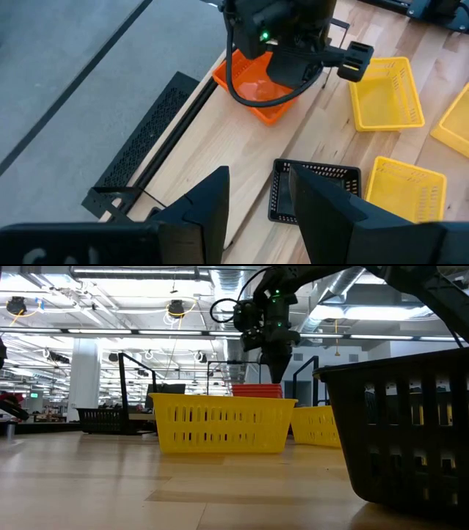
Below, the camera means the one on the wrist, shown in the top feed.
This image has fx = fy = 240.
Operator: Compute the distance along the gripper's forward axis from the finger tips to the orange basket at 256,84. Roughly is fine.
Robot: ~42 cm
